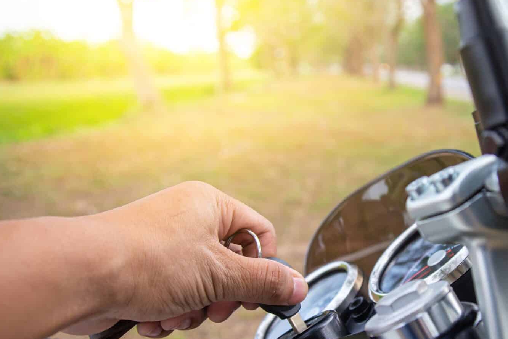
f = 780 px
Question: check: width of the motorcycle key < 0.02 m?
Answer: No.

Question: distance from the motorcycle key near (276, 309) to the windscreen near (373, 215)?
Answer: roughly 0.186 m

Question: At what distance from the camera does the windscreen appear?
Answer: 0.691 m, roughly.

